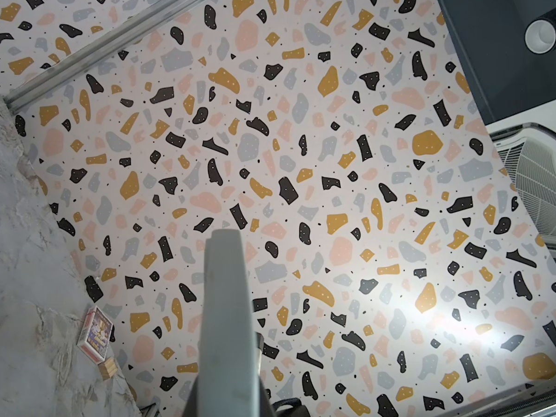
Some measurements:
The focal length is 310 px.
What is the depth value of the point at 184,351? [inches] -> Around 27.4 inches
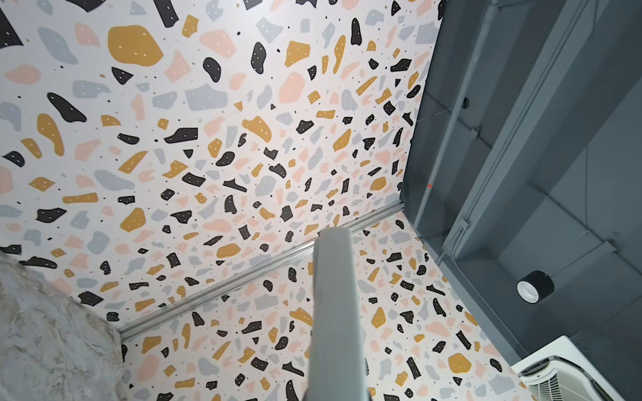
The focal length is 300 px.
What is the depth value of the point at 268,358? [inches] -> Around 31.8 inches
